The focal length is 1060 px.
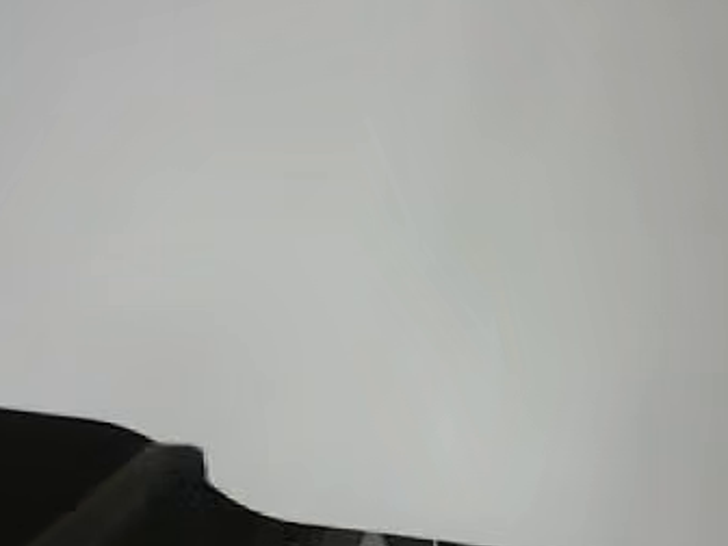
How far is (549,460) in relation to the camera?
0.319 meters

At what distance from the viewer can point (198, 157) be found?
1.069 feet

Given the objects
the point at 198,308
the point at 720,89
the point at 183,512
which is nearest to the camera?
the point at 183,512

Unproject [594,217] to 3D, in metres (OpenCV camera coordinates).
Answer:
(0.068, -0.016, 0.309)

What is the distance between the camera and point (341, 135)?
0.318m

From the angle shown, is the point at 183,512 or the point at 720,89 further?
the point at 720,89

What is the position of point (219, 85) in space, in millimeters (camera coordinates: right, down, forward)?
(-42, -55, 323)

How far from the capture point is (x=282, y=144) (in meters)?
0.321

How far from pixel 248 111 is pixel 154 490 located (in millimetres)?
227

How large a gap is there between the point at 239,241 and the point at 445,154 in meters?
0.067

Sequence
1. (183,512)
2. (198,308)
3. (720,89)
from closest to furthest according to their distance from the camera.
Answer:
(183,512) → (720,89) → (198,308)

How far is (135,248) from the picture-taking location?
332 mm

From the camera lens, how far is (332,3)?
1.033ft

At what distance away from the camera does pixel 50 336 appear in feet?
1.111

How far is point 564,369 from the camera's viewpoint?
0.315 m

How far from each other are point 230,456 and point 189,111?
105mm

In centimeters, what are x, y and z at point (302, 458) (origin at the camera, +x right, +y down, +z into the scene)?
(-1.9, 5.7, 33.1)

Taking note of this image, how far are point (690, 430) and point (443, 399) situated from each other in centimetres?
7.5

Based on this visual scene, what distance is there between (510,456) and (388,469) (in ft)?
0.123

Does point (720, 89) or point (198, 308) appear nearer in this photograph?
point (720, 89)

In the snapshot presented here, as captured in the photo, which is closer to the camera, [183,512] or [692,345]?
[183,512]

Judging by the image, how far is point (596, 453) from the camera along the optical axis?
0.316 meters

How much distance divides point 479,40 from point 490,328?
0.085 m
